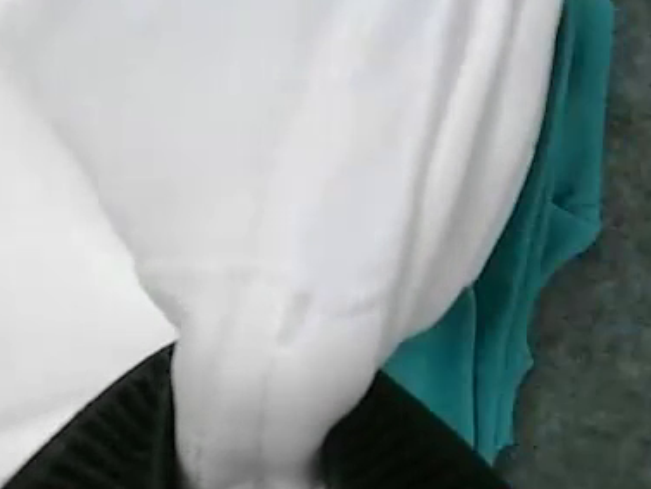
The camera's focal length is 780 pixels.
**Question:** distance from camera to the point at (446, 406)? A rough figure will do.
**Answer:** 19 cm

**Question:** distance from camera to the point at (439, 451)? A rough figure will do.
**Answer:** 10 cm

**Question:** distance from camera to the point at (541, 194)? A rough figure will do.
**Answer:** 18 cm

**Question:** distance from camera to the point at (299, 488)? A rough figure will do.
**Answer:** 11 cm

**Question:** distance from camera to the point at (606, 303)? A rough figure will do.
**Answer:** 22 cm

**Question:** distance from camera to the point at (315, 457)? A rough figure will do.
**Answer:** 11 cm

